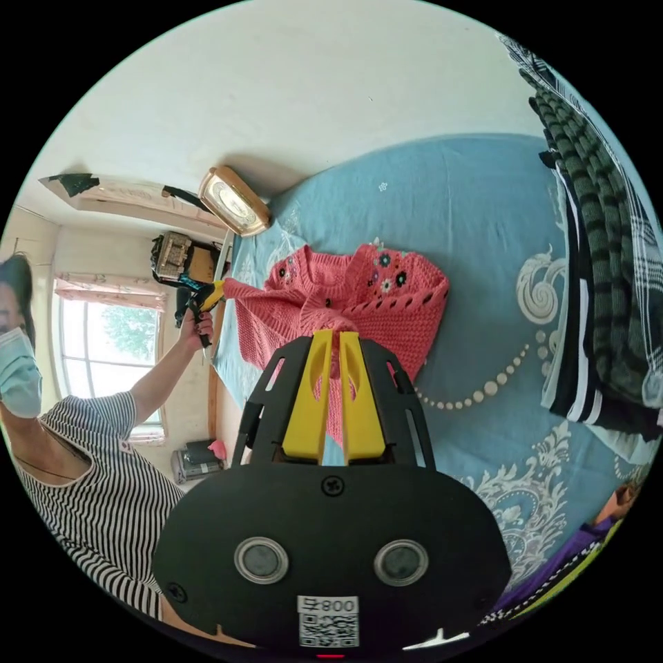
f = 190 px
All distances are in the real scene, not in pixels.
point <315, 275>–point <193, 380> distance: 3694 millimeters
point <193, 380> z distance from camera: 2942 millimeters
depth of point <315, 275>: 471 millimeters
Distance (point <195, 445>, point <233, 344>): 3770 millimeters
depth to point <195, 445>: 2958 millimeters
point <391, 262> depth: 317 millimeters
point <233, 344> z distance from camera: 904 millimeters
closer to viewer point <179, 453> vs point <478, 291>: point <478, 291>
